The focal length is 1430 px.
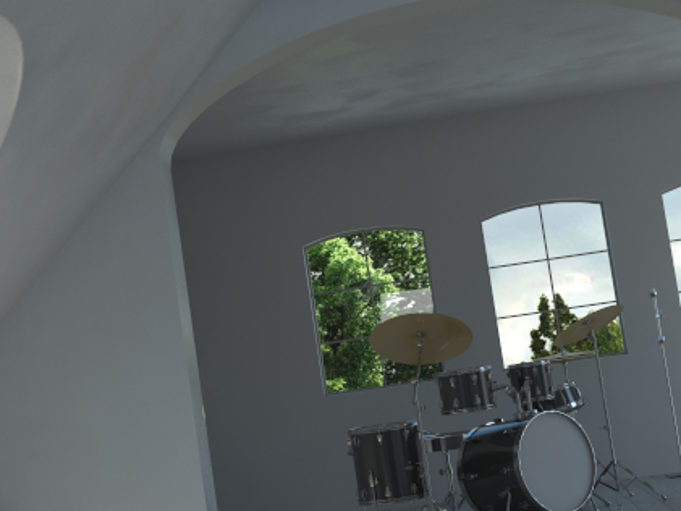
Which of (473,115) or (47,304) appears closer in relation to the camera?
(47,304)

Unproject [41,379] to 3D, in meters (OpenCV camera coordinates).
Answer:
(-1.29, 0.53, 6.11)

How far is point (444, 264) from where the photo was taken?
440 inches

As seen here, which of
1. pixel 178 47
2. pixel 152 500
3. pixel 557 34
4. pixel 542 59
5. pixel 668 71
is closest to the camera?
pixel 178 47

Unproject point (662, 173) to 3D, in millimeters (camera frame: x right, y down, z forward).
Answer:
(2449, -624, 11107)

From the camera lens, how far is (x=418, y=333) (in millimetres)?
8678

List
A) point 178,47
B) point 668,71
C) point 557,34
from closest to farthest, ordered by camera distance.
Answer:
point 178,47, point 557,34, point 668,71

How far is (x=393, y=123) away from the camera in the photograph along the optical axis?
1116cm

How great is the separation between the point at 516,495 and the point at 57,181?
13.8 feet

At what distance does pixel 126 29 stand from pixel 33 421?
1.97 meters

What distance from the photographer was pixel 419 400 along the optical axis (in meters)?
11.1

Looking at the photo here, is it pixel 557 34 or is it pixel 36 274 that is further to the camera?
pixel 557 34

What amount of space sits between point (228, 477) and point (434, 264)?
2311 mm

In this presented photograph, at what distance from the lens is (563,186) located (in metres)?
11.2

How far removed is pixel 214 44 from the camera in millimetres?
5998

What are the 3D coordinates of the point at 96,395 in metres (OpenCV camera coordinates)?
(-1.05, 0.60, 6.09)

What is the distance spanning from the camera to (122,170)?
612cm

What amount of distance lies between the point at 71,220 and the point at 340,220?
17.7 ft

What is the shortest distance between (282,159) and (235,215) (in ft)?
1.91

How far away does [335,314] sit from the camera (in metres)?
11.3

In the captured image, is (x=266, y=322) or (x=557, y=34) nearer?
(x=557, y=34)

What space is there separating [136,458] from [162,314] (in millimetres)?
621

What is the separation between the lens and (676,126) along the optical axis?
11.1m
